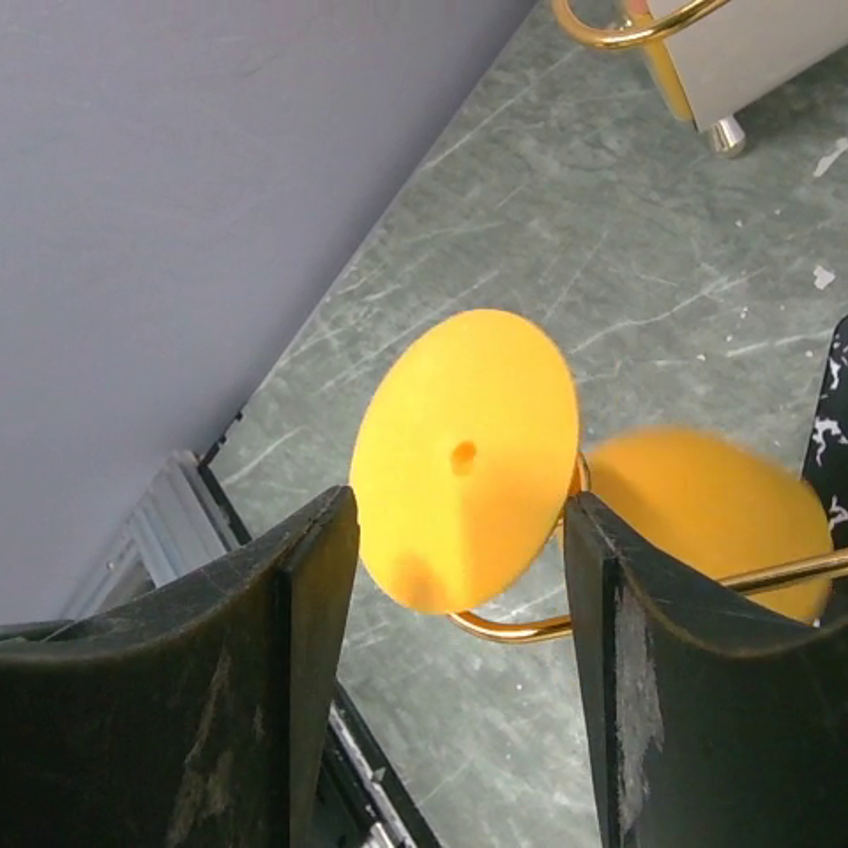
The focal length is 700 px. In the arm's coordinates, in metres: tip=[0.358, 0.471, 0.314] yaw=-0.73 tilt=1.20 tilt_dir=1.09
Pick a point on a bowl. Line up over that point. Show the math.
Bowl: at (712, 513)
Where the gripper would land: (495, 502)
Offset right in the image ~ 0.022 m
Offset up in the image ~ 0.007 m
Image right, in the arm's axes = (cos(yaw), sin(yaw)) = (cos(-0.73), sin(-0.73)) = (0.745, -0.667)
Image up, in the arm's axes = (-sin(yaw), cos(yaw)) = (0.667, 0.745)
Move = offset right * image right + offset up * image up = 0.022 * (0.745, -0.667) + 0.007 * (0.667, 0.745) = (0.021, -0.009) m
New position = tip + move = (0.358, 0.471) + (0.021, -0.009) = (0.379, 0.462) m
Length of the move = sqrt(0.021**2 + (-0.009)**2) = 0.023 m
Already lined up (within 0.02 m)? 0.023 >= 0.02, so no
